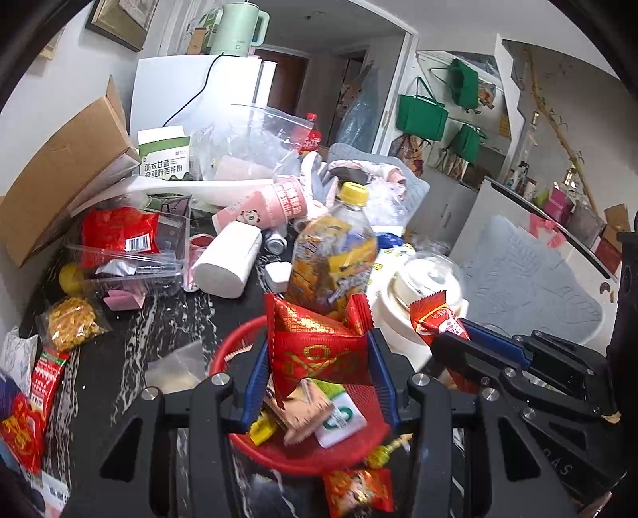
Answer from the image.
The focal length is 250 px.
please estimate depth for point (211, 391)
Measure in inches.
2.7 inches, roughly.

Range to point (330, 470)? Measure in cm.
Approximately 14.4 centimeters.

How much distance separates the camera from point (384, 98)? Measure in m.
Maybe 1.528 meters.

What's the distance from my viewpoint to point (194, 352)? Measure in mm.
It's 204 millimeters away.

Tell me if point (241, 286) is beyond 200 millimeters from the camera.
yes

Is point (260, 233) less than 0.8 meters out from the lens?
yes

